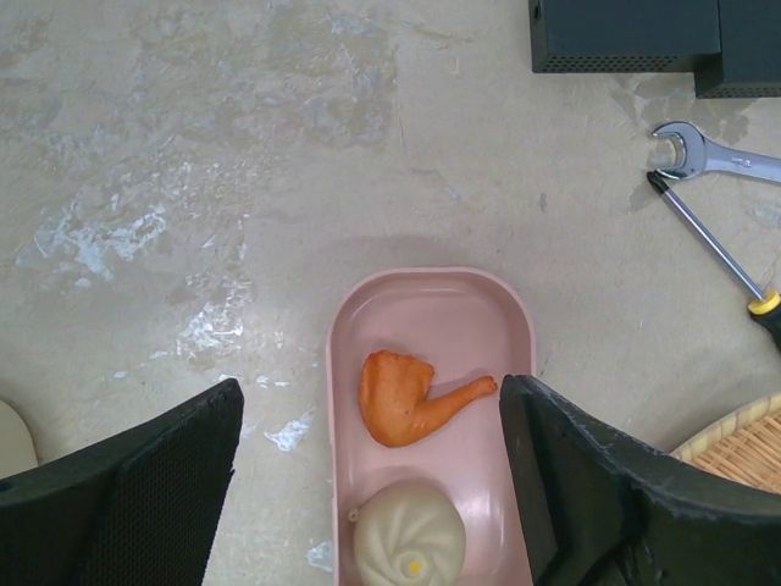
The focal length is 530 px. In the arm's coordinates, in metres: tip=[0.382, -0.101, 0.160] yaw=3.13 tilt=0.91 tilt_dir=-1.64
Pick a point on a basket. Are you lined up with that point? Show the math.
Basket: pixel (775, 448)
Where the gripper would land, going straight down: (371, 361)
Error right in the image ~ 0.223 m
Error up in the image ~ -0.047 m
Image right, in the arm's axes = (cos(yaw), sin(yaw)) = (cos(3.13), sin(3.13)) = (-1.000, 0.012)
Image up, in the arm's axes = (-sin(yaw), cos(yaw)) = (-0.012, -1.000)
Move = error right * image right + error up * image up = 0.223 * (-1.000, 0.012) + (-0.047) * (-0.012, -1.000) = (-0.222, 0.050) m
Target = tip + move = (0.382, -0.101) + (-0.222, 0.050) = (0.160, -0.051) m
Length of the move = sqrt((-0.222)**2 + 0.050**2) = 0.228 m
Lined up (within 0.02 m)? 0.228 >= 0.02, so no
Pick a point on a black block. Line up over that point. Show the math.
Black block: pixel (592, 36)
Where the gripper would land, going straight down: (371, 361)
Error right in the image ~ 0.117 m
Error up in the image ~ 0.174 m
Image right, in the arm's axes = (cos(yaw), sin(yaw)) = (cos(3.13), sin(3.13)) = (-1.000, 0.012)
Image up, in the arm's axes = (-sin(yaw), cos(yaw)) = (-0.012, -1.000)
Move = error right * image right + error up * image up = 0.117 * (-1.000, 0.012) + 0.174 * (-0.012, -1.000) = (-0.119, -0.173) m
Target = tip + move = (0.382, -0.101) + (-0.119, -0.173) = (0.263, -0.274) m
Length of the move = sqrt((-0.119)**2 + (-0.173)**2) = 0.210 m
Lined up before the move (within 0.02 m)? 0.210 >= 0.02, so no
